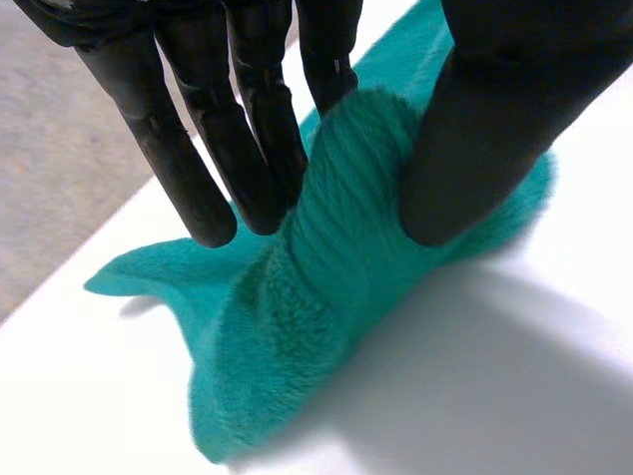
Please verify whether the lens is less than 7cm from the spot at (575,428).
no

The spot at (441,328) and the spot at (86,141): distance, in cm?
around 61.1cm

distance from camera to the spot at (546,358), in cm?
around 17.9cm

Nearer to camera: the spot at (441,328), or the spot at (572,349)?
the spot at (572,349)

